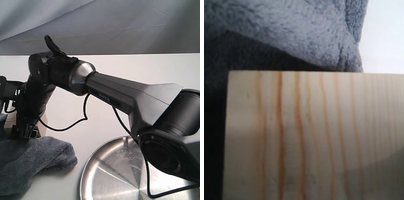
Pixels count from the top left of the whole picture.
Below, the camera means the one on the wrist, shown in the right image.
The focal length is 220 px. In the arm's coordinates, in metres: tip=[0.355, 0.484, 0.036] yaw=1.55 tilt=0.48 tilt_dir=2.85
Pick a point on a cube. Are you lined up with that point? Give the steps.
Cube: at (318, 134)
Where the gripper would land: (314, 146)
Offset right in the image: about -0.004 m
Offset up in the image: about 0.011 m
Image right, in the arm's axes = (cos(yaw), sin(yaw)) = (cos(1.55), sin(1.55)) = (0.021, 1.000)
Image up, in the arm's axes = (-sin(yaw), cos(yaw)) = (-1.000, 0.021)
Move = offset right * image right + offset up * image up = -0.004 * (0.021, 1.000) + 0.011 * (-1.000, 0.021) = (-0.011, -0.004) m
New position = tip + move = (0.355, 0.484) + (-0.011, -0.004) = (0.344, 0.480) m
Distance to move = sqrt((-0.011)^2 + (-0.004)^2) = 0.012 m
Lined up (within 0.02 m)? 0.012 < 0.02, so yes
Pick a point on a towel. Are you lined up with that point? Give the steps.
Towel: at (281, 24)
Where the gripper would land: (314, 146)
Offset right in the image: about -0.021 m
Offset up in the image: about 0.054 m
Image right, in the arm's axes = (cos(yaw), sin(yaw)) = (cos(1.55), sin(1.55)) = (0.021, 1.000)
Image up, in the arm's axes = (-sin(yaw), cos(yaw)) = (-1.000, 0.021)
Move = offset right * image right + offset up * image up = -0.021 * (0.021, 1.000) + 0.054 * (-1.000, 0.021) = (-0.054, -0.020) m
New position = tip + move = (0.355, 0.484) + (-0.054, -0.020) = (0.301, 0.464) m
Distance to move = sqrt((-0.054)^2 + (-0.020)^2) = 0.058 m
Lined up (within 0.02 m)? 0.058 >= 0.02, so no
